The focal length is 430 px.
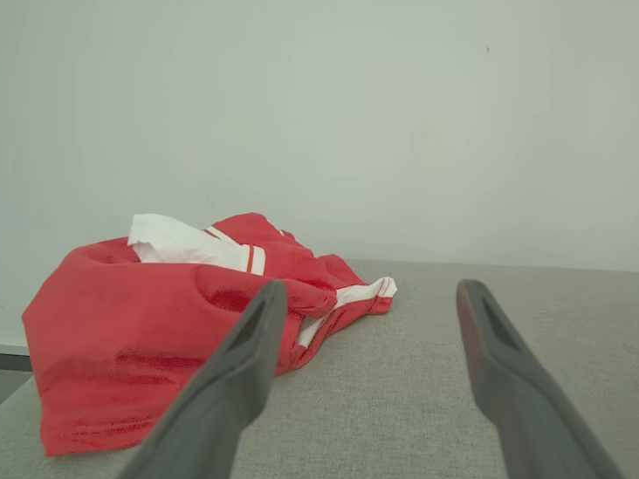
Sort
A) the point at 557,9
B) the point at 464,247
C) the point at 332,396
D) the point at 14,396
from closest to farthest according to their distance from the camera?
the point at 332,396, the point at 14,396, the point at 557,9, the point at 464,247

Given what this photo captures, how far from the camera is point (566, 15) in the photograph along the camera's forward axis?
0.50 metres

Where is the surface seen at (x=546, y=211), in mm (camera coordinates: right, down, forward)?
(328, -41, 585)

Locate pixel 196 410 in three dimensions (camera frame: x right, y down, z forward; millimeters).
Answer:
(-21, 29, 73)

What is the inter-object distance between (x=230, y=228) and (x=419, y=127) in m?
0.30

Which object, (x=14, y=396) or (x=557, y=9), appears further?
(x=557, y=9)

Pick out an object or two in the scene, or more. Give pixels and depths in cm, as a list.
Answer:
- garment (155,333): 25.9 cm

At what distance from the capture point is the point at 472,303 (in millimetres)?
92

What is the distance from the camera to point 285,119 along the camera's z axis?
0.60 meters

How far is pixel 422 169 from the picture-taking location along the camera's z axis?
23.37 inches

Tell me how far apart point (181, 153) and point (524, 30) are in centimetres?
49.6

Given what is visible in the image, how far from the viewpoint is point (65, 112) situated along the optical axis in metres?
0.65

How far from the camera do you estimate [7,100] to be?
2.157 feet

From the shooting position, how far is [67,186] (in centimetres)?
68.9

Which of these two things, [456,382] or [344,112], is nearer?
[456,382]

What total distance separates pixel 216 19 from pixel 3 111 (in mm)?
360

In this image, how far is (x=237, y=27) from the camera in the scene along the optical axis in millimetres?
572

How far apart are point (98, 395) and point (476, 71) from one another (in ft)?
1.76
